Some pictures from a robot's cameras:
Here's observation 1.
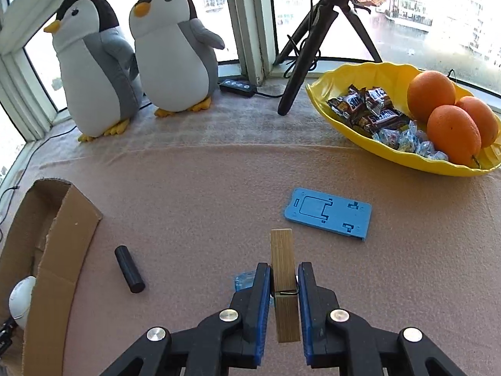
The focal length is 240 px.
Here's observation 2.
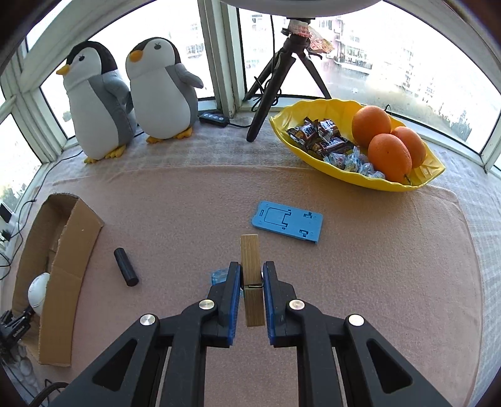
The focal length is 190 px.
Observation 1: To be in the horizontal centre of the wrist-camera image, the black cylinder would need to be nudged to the right.
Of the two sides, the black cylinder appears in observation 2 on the left.
